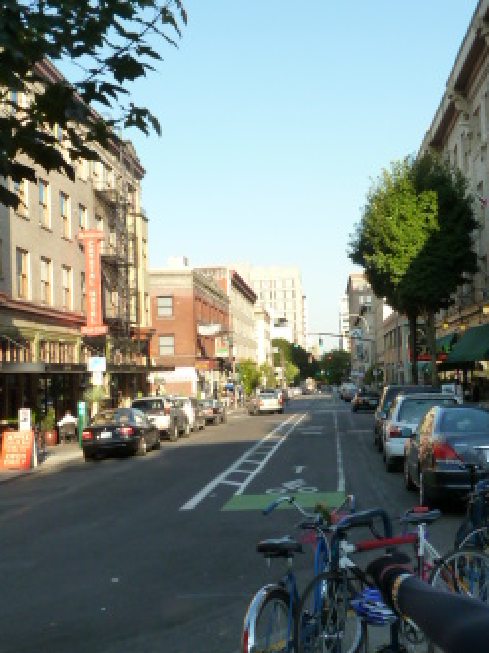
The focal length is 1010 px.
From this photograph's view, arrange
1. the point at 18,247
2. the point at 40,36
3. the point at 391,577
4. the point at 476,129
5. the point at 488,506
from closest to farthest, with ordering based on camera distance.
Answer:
the point at 391,577 < the point at 40,36 < the point at 488,506 < the point at 18,247 < the point at 476,129

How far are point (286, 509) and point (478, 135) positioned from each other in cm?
3315

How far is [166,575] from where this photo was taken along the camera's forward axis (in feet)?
36.0

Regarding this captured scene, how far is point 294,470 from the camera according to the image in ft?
77.0

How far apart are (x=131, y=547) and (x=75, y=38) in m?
8.64

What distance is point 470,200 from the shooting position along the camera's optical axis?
144 feet

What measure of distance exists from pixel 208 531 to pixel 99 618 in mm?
5285

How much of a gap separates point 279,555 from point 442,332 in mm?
54340

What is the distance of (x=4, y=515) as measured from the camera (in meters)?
17.8

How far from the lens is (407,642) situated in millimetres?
6718

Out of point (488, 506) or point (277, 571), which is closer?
point (488, 506)

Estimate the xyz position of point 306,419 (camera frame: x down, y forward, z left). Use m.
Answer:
(4.95, 53.82, -3.33)

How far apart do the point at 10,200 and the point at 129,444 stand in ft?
80.0

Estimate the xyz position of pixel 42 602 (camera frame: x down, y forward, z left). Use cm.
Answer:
(269, 988, 197)

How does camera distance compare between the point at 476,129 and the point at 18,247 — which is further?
the point at 476,129

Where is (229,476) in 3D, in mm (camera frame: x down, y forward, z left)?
(3317, 22334, 322)

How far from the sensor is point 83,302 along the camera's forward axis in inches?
1833

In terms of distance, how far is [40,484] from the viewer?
76.3 feet

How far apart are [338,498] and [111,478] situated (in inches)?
320

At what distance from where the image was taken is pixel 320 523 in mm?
6423

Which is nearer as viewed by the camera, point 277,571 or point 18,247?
point 277,571

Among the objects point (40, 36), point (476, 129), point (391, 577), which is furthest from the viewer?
point (476, 129)

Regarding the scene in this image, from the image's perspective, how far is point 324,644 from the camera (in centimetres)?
603
